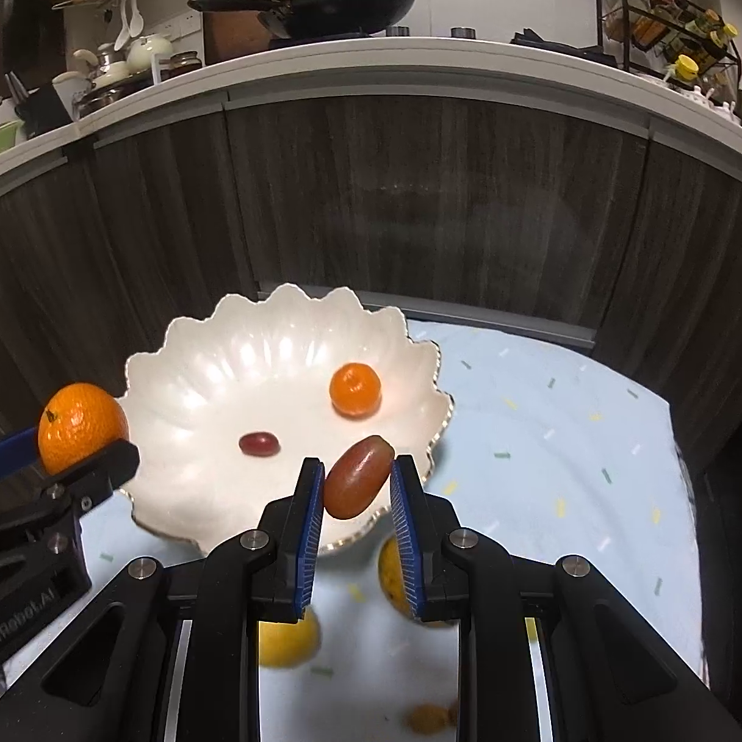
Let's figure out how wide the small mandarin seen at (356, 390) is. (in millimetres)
45 mm.
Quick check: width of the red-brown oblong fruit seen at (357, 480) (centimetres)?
1.6 cm.
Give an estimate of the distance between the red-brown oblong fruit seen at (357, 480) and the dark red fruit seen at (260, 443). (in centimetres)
20.2 cm.
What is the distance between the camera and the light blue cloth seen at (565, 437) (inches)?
11.9 in.
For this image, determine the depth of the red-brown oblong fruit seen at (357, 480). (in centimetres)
11.1 cm.
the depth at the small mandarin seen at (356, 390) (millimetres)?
315 mm.
